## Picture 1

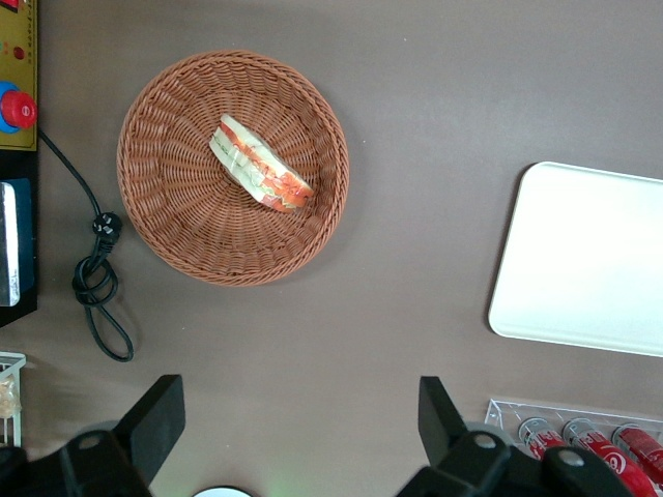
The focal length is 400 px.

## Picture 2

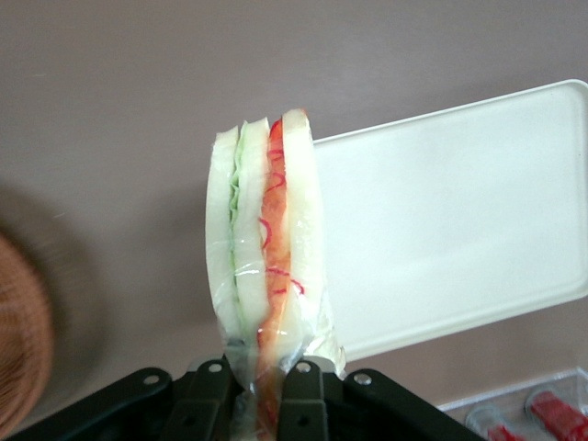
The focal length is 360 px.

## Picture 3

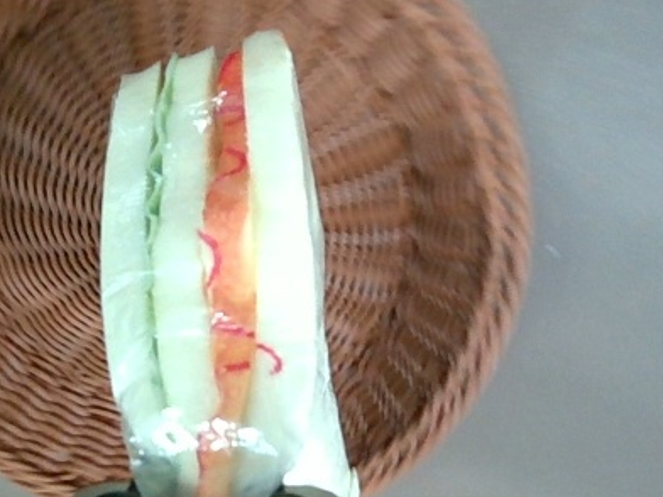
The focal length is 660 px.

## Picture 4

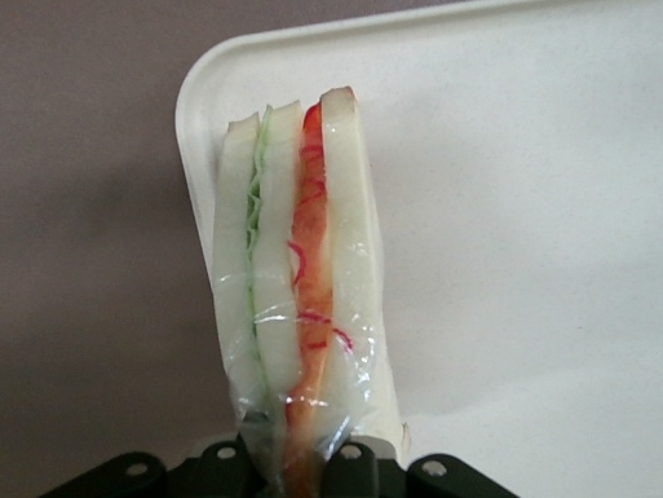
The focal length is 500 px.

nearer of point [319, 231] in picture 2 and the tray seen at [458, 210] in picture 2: point [319, 231] in picture 2
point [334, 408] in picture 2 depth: 4.2 inches
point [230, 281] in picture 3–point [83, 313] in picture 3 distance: 8.7 inches
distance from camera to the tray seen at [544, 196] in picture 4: 8.5 inches
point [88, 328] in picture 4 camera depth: 9.5 inches
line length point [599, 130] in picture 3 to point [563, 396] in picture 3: 5.3 inches
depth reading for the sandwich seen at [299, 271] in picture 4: 5.8 inches
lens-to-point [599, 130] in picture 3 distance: 11.9 inches
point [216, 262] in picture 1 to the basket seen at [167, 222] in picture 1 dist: 3.4 inches
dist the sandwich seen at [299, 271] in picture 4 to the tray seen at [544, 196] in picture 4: 5.0 inches
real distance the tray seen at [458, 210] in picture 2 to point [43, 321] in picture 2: 18.0 inches
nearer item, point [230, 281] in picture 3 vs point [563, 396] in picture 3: point [230, 281] in picture 3
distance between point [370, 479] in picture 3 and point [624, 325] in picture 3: 5.8 inches
